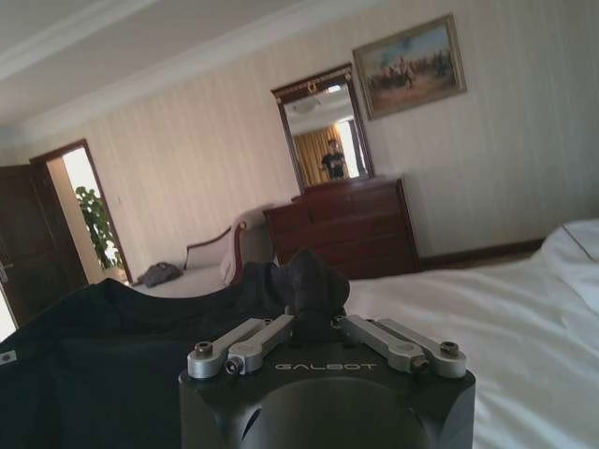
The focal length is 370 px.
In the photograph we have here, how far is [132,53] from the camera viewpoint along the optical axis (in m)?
3.184

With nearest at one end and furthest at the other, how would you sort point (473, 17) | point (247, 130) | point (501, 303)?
point (501, 303), point (473, 17), point (247, 130)

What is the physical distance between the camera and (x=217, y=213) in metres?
3.821

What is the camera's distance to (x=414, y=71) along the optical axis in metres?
2.973

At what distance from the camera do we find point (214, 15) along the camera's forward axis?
2.918 meters

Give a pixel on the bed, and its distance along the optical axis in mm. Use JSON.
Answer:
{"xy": [524, 318], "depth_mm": 914}

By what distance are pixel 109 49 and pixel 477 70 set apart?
116.96 inches

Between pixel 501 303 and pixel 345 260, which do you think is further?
pixel 345 260

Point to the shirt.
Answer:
[112, 346]

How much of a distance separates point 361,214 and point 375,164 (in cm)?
60.7

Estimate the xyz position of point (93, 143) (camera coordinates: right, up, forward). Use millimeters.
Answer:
(-2279, 954, 4122)

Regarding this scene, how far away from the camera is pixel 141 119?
3.859m

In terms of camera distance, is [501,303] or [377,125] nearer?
[501,303]

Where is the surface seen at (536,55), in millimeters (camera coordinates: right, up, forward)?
(1810, 1288, 2712)

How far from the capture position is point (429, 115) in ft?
9.921

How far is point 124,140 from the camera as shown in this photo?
3983 mm

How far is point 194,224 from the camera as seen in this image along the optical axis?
3.935 meters

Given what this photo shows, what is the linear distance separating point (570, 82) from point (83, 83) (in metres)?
4.209

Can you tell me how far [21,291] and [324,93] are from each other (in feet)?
12.791
